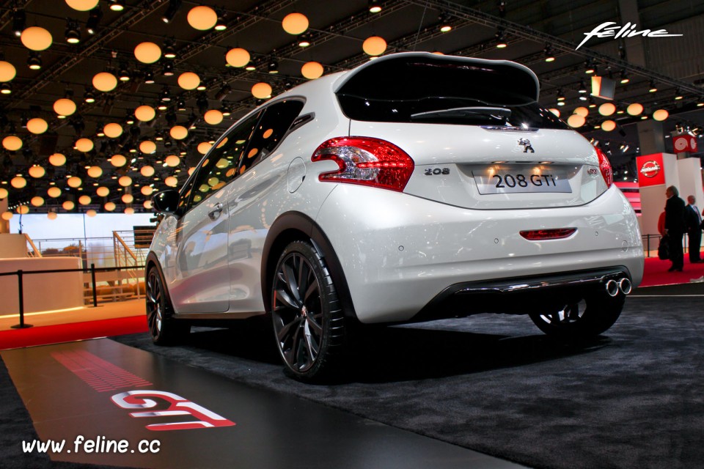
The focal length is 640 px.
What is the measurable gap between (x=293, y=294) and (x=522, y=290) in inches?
42.3

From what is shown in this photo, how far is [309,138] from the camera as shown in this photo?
3051mm

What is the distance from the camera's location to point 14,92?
19.6 metres

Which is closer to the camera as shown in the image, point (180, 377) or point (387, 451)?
point (387, 451)

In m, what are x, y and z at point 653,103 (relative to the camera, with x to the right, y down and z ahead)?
(11.78, -5.12, 25.16)

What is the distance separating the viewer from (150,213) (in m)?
44.0

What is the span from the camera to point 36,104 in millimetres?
21781

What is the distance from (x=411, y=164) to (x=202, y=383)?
159cm

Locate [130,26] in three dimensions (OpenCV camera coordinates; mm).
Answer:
(-5056, -4739, 14656)

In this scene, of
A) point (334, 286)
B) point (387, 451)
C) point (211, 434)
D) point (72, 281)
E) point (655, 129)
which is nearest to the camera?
point (387, 451)

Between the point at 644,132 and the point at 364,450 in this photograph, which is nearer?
the point at 364,450

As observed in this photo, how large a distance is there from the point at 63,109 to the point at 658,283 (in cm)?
1090

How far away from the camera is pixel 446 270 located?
2.66 meters

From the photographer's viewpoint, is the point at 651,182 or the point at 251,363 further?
the point at 651,182

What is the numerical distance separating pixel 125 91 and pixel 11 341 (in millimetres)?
11529

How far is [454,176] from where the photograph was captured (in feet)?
9.12

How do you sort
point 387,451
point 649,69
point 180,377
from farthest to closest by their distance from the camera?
point 649,69
point 180,377
point 387,451

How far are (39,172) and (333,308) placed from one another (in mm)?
22274

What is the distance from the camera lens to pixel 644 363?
9.75 feet

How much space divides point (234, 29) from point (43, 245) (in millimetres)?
28140

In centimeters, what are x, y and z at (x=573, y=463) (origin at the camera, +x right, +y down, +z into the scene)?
(59, 61, 170)

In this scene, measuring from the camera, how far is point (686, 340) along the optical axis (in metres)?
3.57

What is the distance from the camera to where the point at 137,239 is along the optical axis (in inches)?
901
